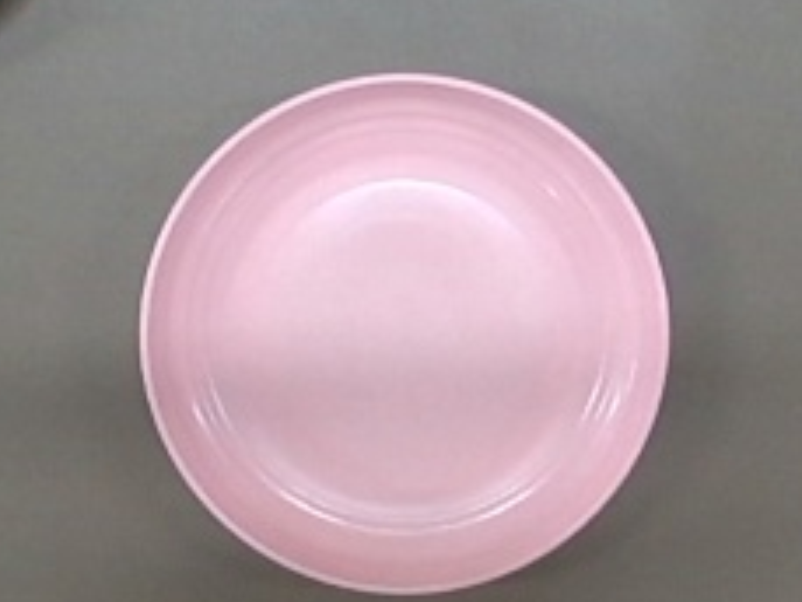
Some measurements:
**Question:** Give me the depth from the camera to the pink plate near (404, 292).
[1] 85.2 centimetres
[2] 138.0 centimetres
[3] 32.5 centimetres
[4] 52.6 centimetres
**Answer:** [4] 52.6 centimetres

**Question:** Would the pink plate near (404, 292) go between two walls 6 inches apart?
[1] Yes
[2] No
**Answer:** [2] No

